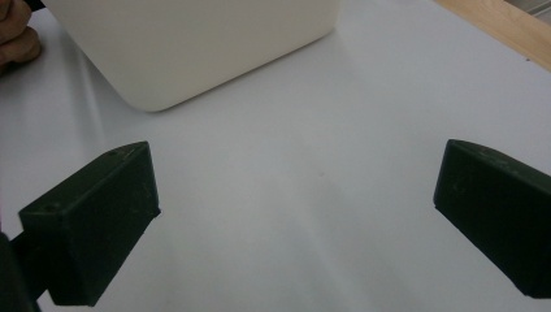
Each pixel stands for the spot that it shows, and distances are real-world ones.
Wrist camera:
(1) Measure how far the point at x=460, y=251 and the point at x=179, y=91 are from each other. Reply in plain English.
Solution: The point at x=460, y=251 and the point at x=179, y=91 sit about 26 centimeters from each other.
(2) Do you think the point at x=252, y=152 or the point at x=460, y=251 is closer to the camera? Reply in plain English.
Solution: In the depth comparison of the point at x=252, y=152 and the point at x=460, y=251, the closer one is the point at x=460, y=251.
(3) Check which of the point at x=74, y=213 and the point at x=455, y=185 is farther from the camera. Reply in plain English.
Solution: Measured from the camera, the farther of the point at x=74, y=213 and the point at x=455, y=185 is the point at x=455, y=185.
(4) What is the distance between the camera and the point at x=173, y=98? Reply in plain English.
Solution: The depth of the point at x=173, y=98 is 26 centimeters.
(5) The point at x=33, y=215 — depth? Reply in plain English.
Solution: The scene depth at the point at x=33, y=215 is 5 centimeters.
